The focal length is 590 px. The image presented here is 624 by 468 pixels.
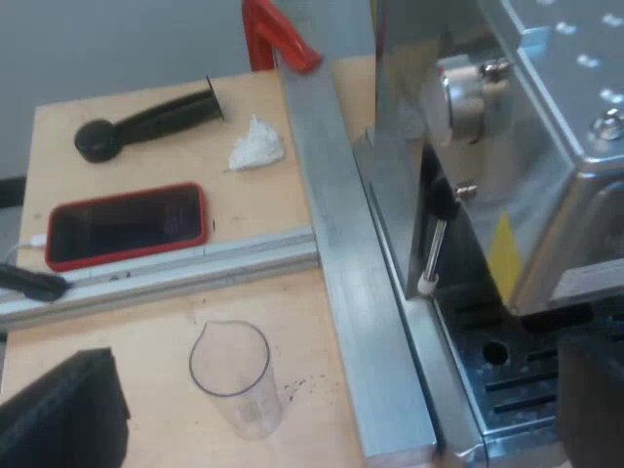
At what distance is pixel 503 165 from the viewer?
24.3cm

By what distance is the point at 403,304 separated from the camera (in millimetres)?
464

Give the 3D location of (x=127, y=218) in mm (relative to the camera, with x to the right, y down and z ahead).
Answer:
(-185, -29, 569)

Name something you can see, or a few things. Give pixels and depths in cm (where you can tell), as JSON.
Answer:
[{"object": "espresso machine", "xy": [546, 166], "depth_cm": 20.6}, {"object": "crumpled white tissue", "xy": [255, 146], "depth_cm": 60.1}, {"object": "desk", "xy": [146, 322], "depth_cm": 52.6}, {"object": "metal rail", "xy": [341, 244], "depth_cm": 50.0}, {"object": "phone", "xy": [127, 224], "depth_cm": 56.5}, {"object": "clear measuring glass", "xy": [234, 375]}]

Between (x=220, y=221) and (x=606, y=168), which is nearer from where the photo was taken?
(x=606, y=168)

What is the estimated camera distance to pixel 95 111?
67.2cm

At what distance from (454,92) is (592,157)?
0.256 ft

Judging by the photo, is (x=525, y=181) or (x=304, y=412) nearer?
(x=525, y=181)

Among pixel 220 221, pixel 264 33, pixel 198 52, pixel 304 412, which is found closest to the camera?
pixel 304 412

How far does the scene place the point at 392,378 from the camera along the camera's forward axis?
431mm

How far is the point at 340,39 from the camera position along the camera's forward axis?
0.723m

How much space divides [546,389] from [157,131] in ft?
1.504

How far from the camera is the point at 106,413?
112 mm

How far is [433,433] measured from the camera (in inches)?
16.07

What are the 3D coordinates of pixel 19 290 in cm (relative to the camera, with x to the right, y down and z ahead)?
(-25.6, 3.5, 51.0)

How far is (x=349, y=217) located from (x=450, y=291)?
11.1cm

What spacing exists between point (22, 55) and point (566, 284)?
1202 millimetres

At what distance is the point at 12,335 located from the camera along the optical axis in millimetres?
527
